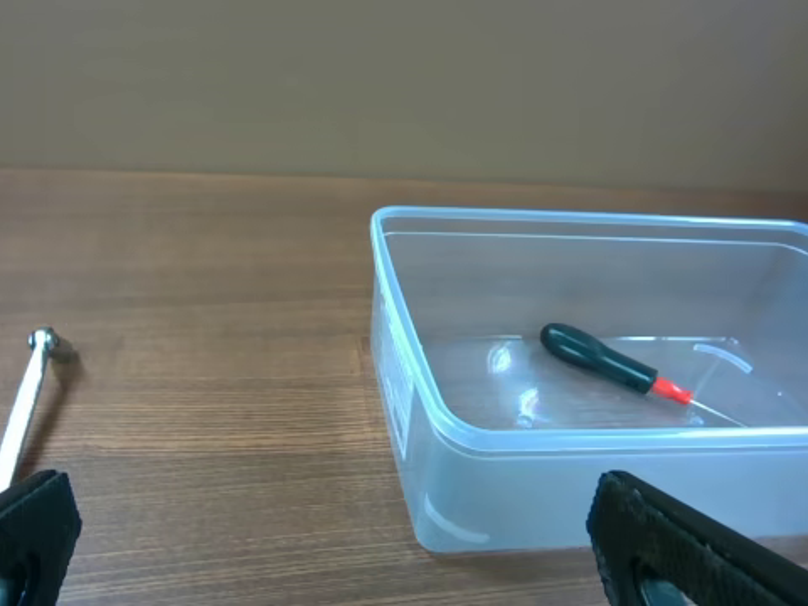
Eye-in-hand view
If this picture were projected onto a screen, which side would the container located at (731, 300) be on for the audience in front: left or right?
right

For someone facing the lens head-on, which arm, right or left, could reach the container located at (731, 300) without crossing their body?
left

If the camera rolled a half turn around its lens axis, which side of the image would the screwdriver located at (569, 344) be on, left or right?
left

